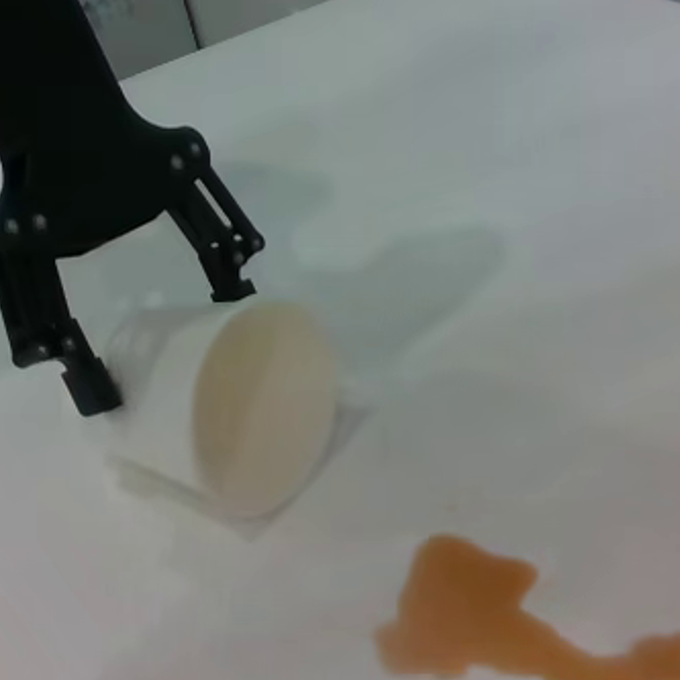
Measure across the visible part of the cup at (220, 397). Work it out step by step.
Physical size ≈ 7.3 cm
Edge pixels: (217, 510), (223, 304)
Apparent size = √((223 - 217)² + (510 - 304)²) = 206 px
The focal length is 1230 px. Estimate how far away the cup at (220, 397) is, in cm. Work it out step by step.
Distance from the camera = focal length · physical size / apparent size = 1230 · 7.3 / 206 = 43.6 cm
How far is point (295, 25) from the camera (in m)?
0.833
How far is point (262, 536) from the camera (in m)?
0.419
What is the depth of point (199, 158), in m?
0.442
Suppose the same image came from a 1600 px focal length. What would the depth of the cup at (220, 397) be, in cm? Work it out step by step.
Distance from the camera = focal length · physical size / apparent size = 1600 · 7.3 / 206 = 56.7 cm
